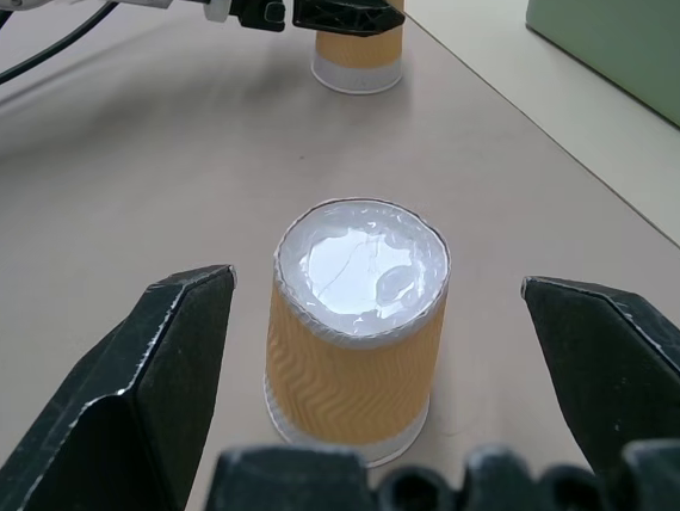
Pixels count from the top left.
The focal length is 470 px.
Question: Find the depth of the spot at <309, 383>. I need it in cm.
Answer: 14.8 cm

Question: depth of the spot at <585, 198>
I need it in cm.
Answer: 30.1 cm

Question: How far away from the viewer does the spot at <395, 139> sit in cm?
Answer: 32.9 cm

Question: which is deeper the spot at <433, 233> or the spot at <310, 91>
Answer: the spot at <310, 91>

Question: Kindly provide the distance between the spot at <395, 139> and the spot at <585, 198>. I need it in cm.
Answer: 13.1 cm

